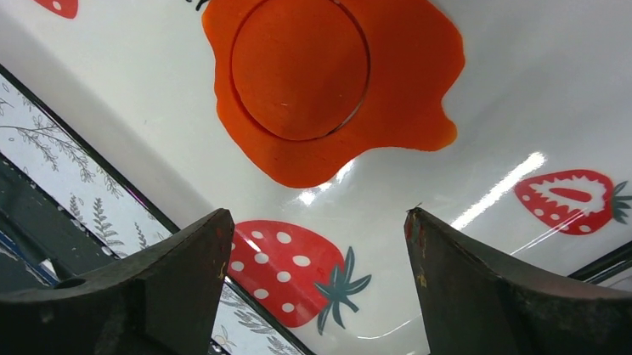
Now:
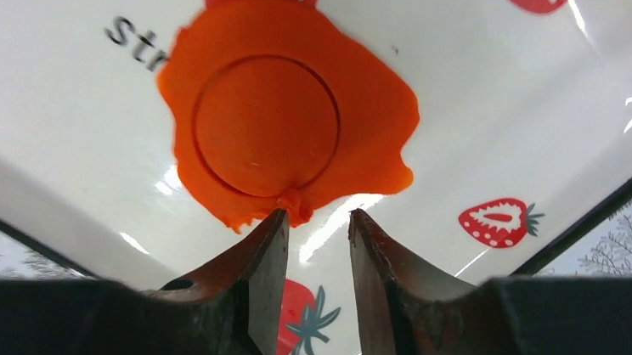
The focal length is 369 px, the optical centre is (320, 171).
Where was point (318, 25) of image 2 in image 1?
out of view
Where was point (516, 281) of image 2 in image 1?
on the gripper
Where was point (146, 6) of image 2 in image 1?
out of view
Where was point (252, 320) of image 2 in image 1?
on the gripper
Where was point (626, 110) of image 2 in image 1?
out of view
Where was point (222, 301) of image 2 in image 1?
on the gripper
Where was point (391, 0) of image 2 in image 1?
out of view
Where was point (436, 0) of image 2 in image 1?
out of view
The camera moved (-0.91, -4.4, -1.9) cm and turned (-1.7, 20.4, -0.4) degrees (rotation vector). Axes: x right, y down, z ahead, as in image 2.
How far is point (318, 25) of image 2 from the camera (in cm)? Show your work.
Match in image 1: out of view, so can't triangulate
Depth by eye ≈ 15.7 cm
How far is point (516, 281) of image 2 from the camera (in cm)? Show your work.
Match in image 1: it moves with the camera, so can't triangulate
Depth by eye ≈ 3.5 cm
